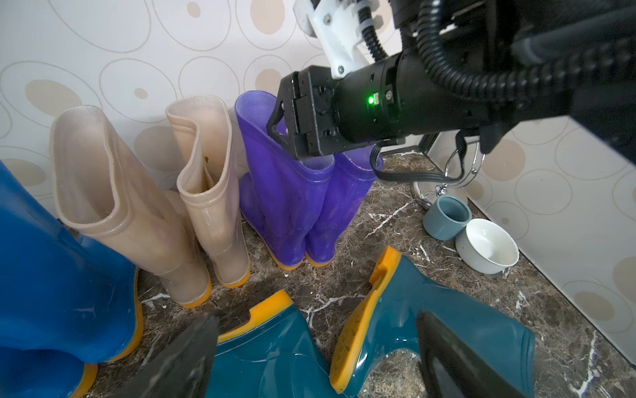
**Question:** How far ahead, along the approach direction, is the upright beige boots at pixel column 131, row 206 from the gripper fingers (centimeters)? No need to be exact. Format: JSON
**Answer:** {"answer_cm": 10}

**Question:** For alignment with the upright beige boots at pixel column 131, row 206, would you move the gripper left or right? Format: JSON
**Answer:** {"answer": "left"}

